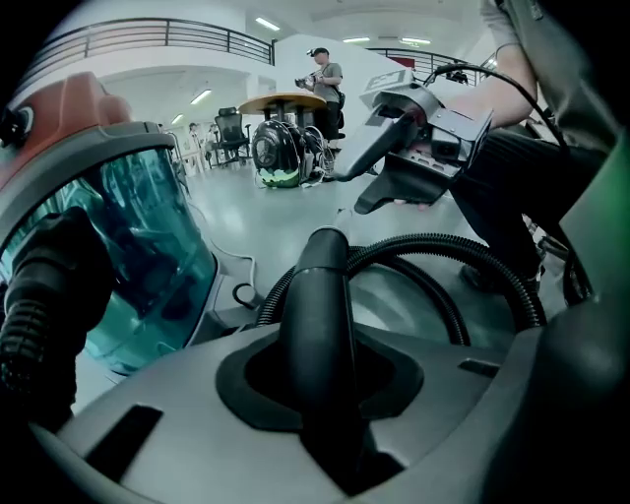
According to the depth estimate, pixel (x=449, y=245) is 194mm from the camera.
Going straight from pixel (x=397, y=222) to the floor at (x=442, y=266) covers 262mm.
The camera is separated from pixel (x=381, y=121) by 119mm.
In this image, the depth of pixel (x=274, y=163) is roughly 761mm.
